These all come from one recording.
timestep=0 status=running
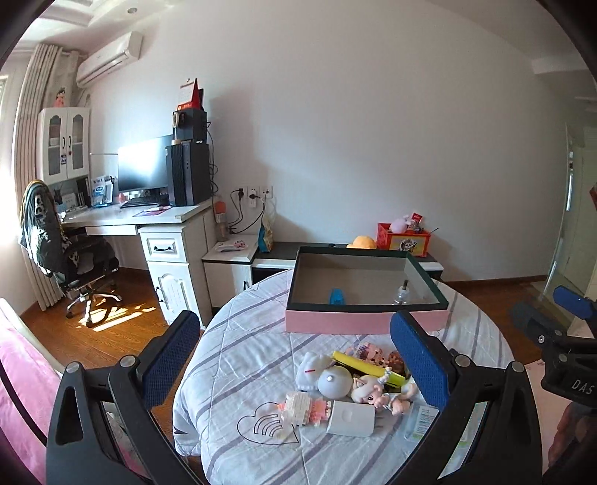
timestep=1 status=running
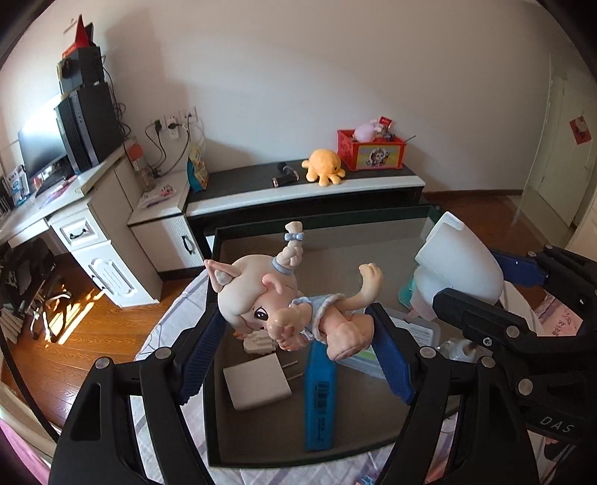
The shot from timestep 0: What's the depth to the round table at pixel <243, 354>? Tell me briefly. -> 0.31 m.
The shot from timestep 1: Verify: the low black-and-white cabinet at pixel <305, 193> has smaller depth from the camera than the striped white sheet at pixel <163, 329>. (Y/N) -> N.
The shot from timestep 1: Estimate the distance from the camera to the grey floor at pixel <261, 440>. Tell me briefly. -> About 0.14 m from the camera.
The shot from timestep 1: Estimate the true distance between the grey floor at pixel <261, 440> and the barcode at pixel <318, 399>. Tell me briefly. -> Looks like 0.06 m.
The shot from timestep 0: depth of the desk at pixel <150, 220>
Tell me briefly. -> 1.04 m, roughly.
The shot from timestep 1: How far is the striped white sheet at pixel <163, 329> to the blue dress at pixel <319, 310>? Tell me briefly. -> Just about 0.22 m.
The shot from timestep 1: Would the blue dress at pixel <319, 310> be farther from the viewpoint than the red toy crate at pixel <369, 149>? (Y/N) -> N.
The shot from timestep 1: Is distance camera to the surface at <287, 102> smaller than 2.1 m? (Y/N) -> Y.
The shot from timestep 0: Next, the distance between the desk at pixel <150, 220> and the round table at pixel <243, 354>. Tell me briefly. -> That's roughly 1.03 m.
